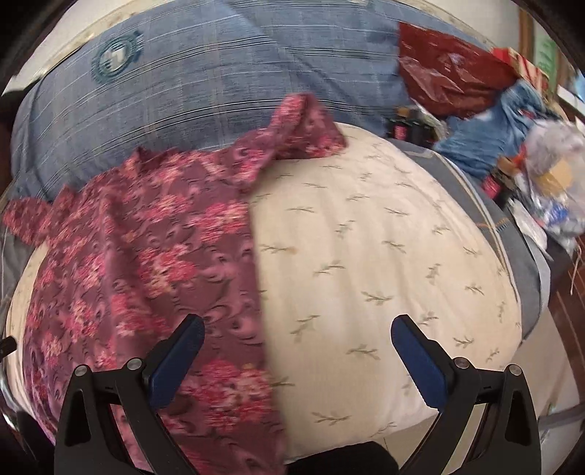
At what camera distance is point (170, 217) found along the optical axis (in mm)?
251

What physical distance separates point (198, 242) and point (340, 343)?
6.67 inches

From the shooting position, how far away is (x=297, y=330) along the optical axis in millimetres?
171

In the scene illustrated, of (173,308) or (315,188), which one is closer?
(173,308)

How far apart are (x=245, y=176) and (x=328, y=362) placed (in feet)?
0.74

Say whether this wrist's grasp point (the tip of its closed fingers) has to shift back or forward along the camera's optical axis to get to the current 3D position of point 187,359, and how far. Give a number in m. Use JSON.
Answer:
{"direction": "back", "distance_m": 0.048}

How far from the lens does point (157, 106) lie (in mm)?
333

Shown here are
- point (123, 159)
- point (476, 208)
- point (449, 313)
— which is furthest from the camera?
point (123, 159)

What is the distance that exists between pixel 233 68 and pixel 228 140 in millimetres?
167

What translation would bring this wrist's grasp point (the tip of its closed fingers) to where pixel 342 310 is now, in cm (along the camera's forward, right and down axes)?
(5.1, 3.8, 1.6)

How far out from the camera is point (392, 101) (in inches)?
18.36

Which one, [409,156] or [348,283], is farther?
[409,156]

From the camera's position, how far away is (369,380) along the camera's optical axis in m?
0.14

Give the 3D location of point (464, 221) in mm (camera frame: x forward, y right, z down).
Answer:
(233, 222, -34)

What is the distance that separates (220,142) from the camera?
42.9 centimetres

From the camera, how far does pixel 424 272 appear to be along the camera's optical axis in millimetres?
198

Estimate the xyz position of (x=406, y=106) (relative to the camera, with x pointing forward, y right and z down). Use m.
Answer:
(0.443, 0.284, -0.363)

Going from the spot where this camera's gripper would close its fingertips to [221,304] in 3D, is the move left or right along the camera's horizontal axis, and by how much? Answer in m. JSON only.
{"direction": "left", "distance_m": 0.063}

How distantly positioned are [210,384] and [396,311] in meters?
0.16

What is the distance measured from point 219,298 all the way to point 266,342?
55 mm

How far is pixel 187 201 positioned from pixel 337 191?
19.3cm

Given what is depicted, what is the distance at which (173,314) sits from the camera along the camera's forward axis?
172 mm

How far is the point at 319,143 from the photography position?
0.32 metres

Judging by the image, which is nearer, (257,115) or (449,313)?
(449,313)

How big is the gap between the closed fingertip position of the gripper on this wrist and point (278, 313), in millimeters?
55

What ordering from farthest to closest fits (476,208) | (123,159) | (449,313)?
1. (123,159)
2. (476,208)
3. (449,313)

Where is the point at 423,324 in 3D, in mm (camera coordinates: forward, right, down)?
(168, 114, 67)
